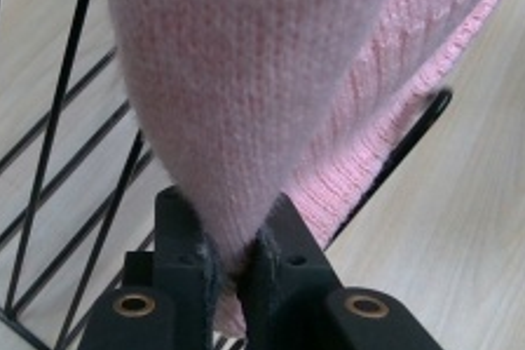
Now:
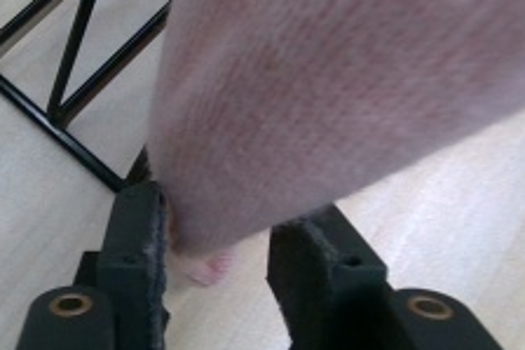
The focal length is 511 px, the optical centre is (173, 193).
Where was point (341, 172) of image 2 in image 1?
moved
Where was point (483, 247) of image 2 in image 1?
out of view
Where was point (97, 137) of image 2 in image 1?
out of view
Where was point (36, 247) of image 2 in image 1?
out of view
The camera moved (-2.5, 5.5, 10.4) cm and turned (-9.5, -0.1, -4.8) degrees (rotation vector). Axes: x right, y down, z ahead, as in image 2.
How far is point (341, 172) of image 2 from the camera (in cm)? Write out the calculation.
In image 1: it moved, so can't triangulate
Estimated depth: about 7.0 cm
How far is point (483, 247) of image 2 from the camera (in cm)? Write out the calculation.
In image 1: out of view, so can't triangulate
Estimated depth: about 16.7 cm
